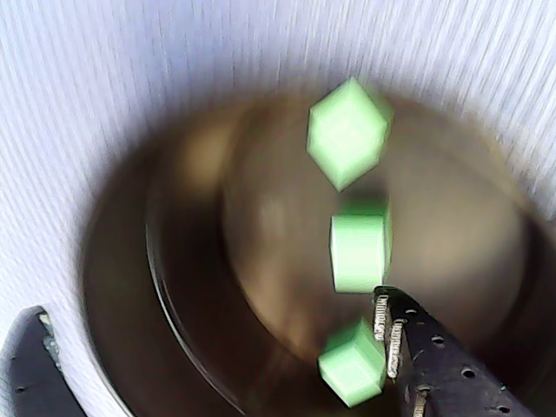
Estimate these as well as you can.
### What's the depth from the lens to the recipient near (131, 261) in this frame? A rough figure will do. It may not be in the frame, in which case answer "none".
Roughly 0.22 meters.

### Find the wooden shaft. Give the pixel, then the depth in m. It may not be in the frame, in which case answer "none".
none

